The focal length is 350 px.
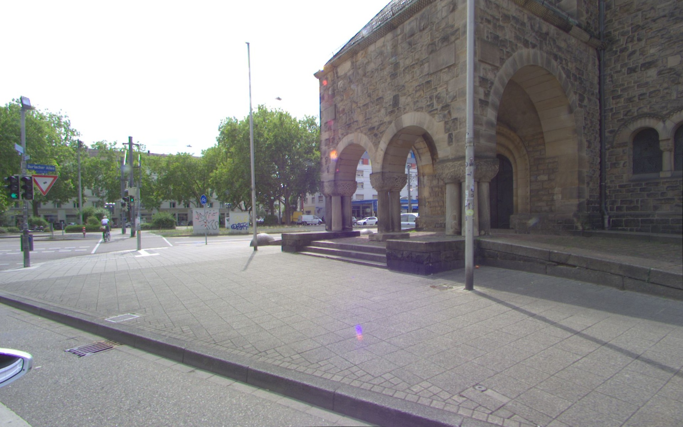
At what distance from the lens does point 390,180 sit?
36.0ft

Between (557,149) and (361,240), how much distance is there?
7.15 meters

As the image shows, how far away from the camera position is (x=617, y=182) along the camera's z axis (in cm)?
1171

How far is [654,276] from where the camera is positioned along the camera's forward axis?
17.0 ft

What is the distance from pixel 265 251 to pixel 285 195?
166ft

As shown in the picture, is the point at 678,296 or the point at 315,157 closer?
the point at 678,296

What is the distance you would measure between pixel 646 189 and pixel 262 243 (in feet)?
48.6

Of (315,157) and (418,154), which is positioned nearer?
(418,154)

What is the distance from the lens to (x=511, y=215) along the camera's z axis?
14.1m

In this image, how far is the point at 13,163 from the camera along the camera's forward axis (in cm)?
4677

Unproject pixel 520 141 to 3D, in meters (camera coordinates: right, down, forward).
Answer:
(6.49, -2.73, 12.66)

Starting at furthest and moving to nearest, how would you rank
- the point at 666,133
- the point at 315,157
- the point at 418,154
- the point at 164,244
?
the point at 315,157 > the point at 164,244 > the point at 418,154 > the point at 666,133

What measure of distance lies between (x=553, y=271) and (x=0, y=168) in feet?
183

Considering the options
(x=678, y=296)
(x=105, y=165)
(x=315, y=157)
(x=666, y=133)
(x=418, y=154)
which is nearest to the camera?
(x=678, y=296)

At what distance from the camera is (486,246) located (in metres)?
7.95

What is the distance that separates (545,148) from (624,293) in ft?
25.5

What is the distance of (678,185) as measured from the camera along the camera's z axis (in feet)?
34.3

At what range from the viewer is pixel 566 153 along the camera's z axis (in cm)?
1140

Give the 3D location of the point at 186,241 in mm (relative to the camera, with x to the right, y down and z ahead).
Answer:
(-10438, 1395, 23427)

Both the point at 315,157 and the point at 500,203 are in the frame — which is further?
the point at 315,157

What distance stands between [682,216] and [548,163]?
3817mm

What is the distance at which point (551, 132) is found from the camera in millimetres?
11628

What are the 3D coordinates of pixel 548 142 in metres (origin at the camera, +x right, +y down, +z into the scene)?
(6.98, -2.52, 11.81)
